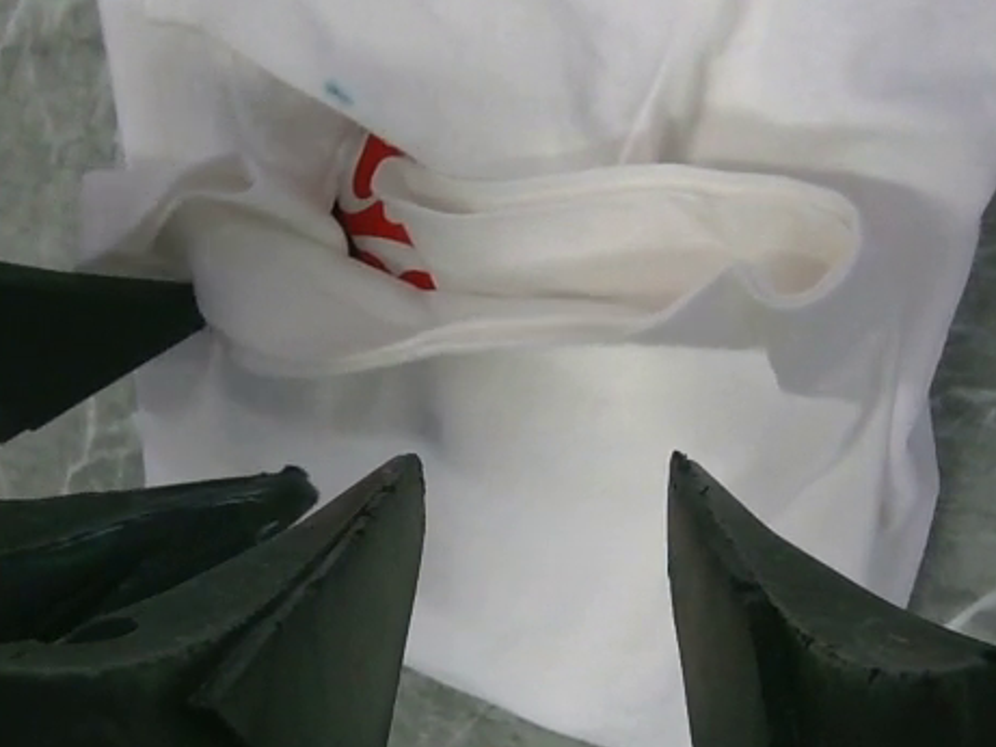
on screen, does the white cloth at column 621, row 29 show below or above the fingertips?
above

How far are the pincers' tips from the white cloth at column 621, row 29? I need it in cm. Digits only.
10.4

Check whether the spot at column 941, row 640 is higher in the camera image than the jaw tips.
no

